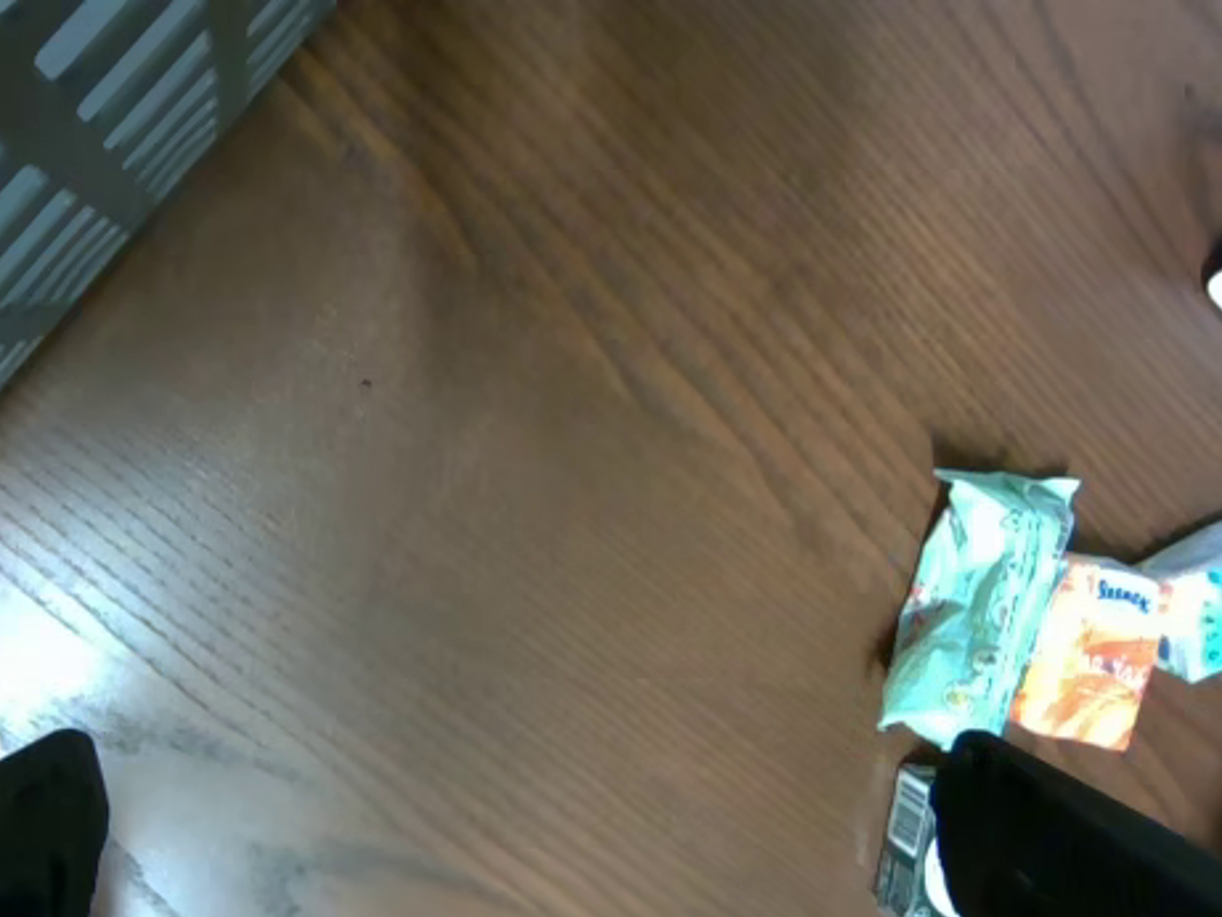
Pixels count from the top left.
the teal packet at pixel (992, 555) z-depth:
13 in.
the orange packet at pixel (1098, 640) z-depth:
14 in.
